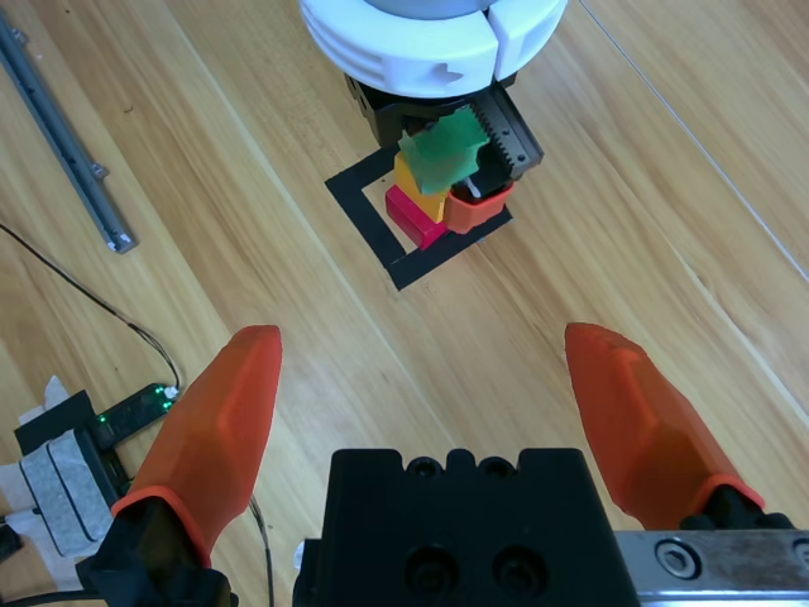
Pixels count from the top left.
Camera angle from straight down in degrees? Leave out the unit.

10

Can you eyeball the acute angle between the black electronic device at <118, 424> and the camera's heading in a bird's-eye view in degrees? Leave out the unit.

59

